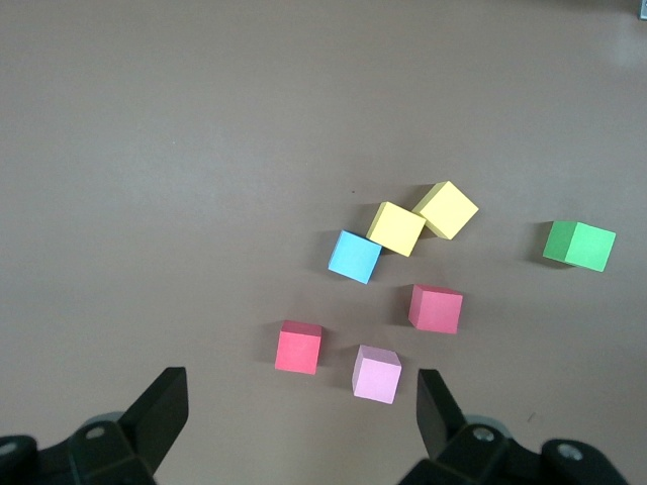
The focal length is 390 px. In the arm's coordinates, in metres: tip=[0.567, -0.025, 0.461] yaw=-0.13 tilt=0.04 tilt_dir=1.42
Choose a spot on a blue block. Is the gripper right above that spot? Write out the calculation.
Blue block: at (354, 260)
Going straight down, the gripper lands at: (320, 273)
Error right in the image ≈ 0.050 m
Error up in the image ≈ 0.025 m
Image right, in the arm's axes = (cos(yaw), sin(yaw)) = (cos(-0.13), sin(-0.13)) = (0.992, -0.130)
Image up, in the arm's axes = (-sin(yaw), cos(yaw)) = (0.130, 0.992)
Move = error right × image right + error up × image up = 0.050 × (0.992, -0.130) + 0.025 × (0.130, 0.992) = (0.053, 0.018) m
Goal = tip + move = (0.567, -0.025) + (0.053, 0.018) = (0.620, -0.007) m
Length of the move = √(0.053² + 0.018²) = 0.056 m
Lined up (within 0.02 m)? 0.056 ≥ 0.02, so no
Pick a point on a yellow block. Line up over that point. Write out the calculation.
Yellow block: at (396, 227)
Going straight down, the gripper lands at: (320, 273)
Error right in the image ≈ 0.112 m
Error up in the image ≈ 0.070 m
Image right, in the arm's axes = (cos(yaw), sin(yaw)) = (cos(-0.13), sin(-0.13)) = (0.992, -0.130)
Image up, in the arm's axes = (-sin(yaw), cos(yaw)) = (0.130, 0.992)
Move = error right × image right + error up × image up = 0.112 × (0.992, -0.130) + 0.070 × (0.130, 0.992) = (0.120, 0.055) m
Goal = tip + move = (0.567, -0.025) + (0.120, 0.055) = (0.687, 0.030) m
Length of the move = √(0.120² + 0.055²) = 0.132 m
Lined up to begin with (within 0.02 m)? 0.132 ≥ 0.02, so no
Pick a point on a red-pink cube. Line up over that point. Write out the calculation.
Red-pink cube: at (435, 312)
Going straight down, the gripper lands at: (320, 273)
Error right in the image ≈ 0.168 m
Error up in the image ≈ -0.055 m
Image right, in the arm's axes = (cos(yaw), sin(yaw)) = (cos(-0.13), sin(-0.13)) = (0.992, -0.130)
Image up, in the arm's axes = (-sin(yaw), cos(yaw)) = (0.130, 0.992)
Move = error right × image right + error up × image up = 0.168 × (0.992, -0.130) + (-0.055) × (0.130, 0.992) = (0.160, -0.076) m
Goal = tip + move = (0.567, -0.025) + (0.160, -0.076) = (0.727, -0.101) m
Length of the move = √(0.160² + (-0.076)²) = 0.177 m
Lined up to begin with (within 0.02 m)? 0.177 ≥ 0.02, so no
